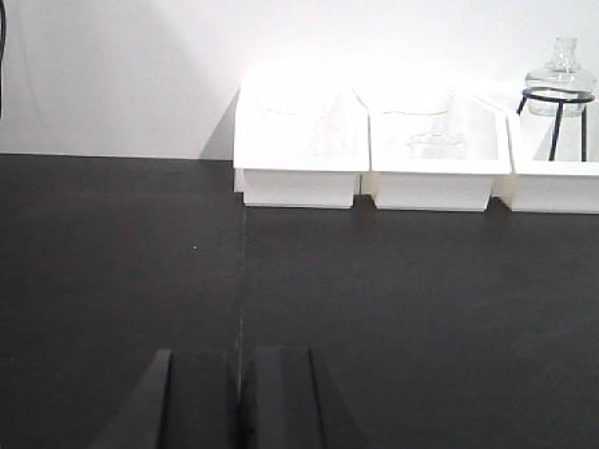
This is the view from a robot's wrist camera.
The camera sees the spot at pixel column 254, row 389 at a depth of 99 millimetres.
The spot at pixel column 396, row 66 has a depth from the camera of 933 millimetres.
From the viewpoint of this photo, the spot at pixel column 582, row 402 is 451 millimetres away.
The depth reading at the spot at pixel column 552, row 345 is 518 millimetres.
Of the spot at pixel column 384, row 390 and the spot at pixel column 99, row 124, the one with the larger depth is the spot at pixel column 99, row 124.
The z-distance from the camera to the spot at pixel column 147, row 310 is 524 millimetres.
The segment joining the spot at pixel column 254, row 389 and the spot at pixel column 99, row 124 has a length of 887 millimetres.
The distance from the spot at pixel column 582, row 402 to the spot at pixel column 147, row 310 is 315 millimetres.
